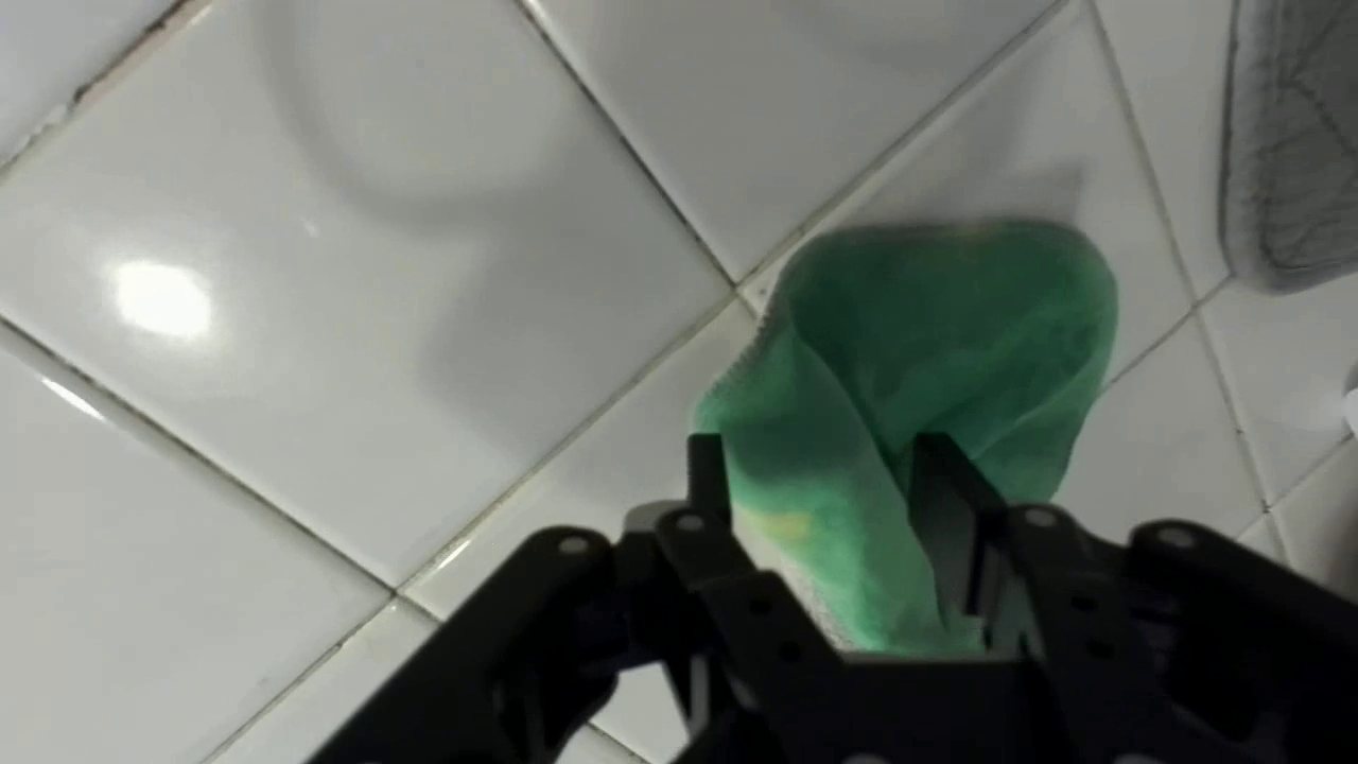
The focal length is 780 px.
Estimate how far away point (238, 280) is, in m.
0.154
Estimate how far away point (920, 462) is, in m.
0.165
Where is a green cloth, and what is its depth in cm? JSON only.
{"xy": [936, 332], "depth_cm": 18.1}
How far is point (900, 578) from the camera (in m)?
0.181
